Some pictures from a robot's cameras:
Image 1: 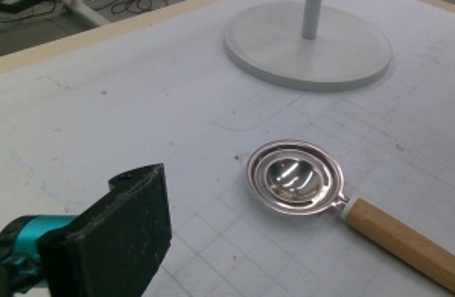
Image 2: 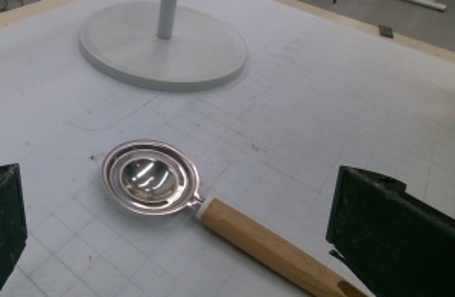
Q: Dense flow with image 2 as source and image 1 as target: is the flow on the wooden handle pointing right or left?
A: Right.
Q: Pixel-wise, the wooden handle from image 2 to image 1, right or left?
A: Right.
